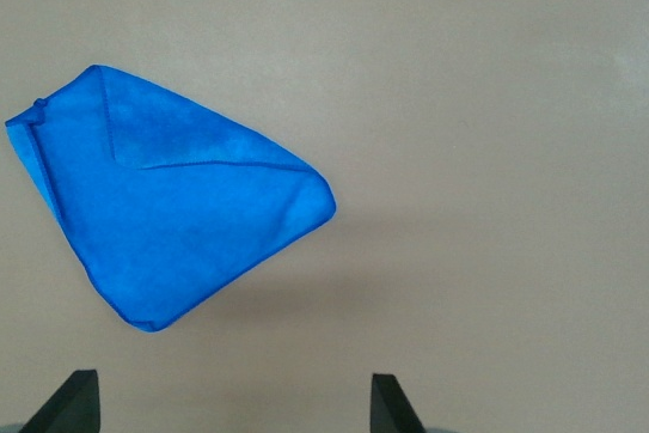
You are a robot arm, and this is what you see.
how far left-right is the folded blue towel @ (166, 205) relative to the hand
10.5 cm left

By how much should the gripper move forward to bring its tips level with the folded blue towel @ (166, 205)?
approximately 38.0 cm

